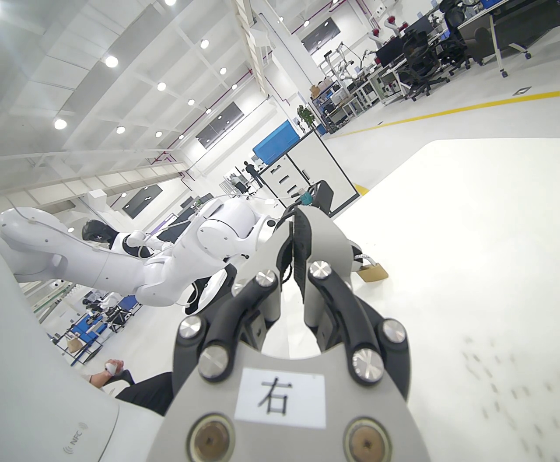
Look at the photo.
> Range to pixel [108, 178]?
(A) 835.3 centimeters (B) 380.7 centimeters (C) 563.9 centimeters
C
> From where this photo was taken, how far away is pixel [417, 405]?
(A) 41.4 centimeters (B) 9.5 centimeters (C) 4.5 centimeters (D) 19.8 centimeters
D
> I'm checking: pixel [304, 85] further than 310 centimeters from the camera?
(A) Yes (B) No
A
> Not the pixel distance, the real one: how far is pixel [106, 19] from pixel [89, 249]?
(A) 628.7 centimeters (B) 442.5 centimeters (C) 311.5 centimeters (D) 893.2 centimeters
B
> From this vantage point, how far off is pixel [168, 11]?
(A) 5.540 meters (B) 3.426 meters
B
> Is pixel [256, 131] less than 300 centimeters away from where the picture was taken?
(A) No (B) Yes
A
